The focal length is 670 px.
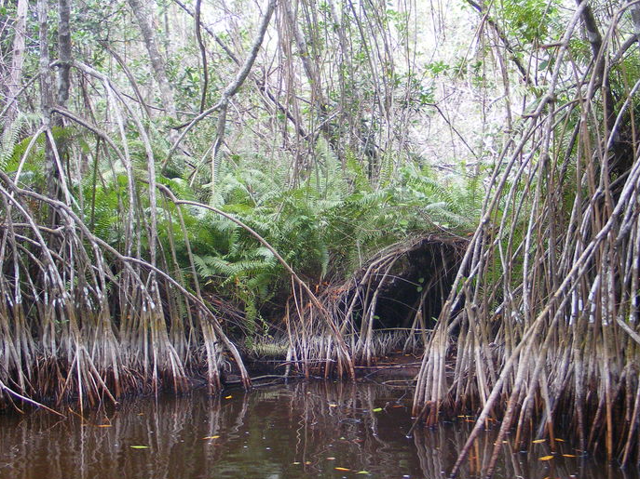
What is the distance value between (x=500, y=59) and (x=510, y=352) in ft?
5.32

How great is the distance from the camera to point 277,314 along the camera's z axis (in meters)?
6.04

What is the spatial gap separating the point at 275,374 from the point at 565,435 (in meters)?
2.59

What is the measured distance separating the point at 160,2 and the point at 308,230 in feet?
16.3

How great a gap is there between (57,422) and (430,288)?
355 cm

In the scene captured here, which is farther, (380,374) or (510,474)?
(380,374)

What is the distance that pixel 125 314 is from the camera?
4.77 meters

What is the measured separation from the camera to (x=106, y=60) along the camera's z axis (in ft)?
33.6

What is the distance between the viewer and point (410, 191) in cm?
584

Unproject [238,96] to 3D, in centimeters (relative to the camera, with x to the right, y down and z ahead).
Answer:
(-96, -169, 776)

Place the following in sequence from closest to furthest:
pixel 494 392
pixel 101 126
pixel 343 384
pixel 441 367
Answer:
pixel 494 392 → pixel 441 367 → pixel 343 384 → pixel 101 126

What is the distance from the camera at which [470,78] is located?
23.0 ft

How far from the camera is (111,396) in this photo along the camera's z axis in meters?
4.38

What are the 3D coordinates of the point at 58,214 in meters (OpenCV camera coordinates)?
(-1.96, -0.19, 4.95)

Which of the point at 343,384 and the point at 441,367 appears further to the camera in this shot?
the point at 343,384

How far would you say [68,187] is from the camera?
16.8 feet

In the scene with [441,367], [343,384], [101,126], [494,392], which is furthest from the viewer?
[101,126]

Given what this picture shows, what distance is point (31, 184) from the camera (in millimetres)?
5120

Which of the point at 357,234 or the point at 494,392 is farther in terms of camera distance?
the point at 357,234

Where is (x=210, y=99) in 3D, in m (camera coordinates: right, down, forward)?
(-1.44, -1.83, 8.65)

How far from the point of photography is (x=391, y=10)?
24.9 feet

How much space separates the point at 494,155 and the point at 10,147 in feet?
15.3

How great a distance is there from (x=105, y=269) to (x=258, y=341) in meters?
1.61
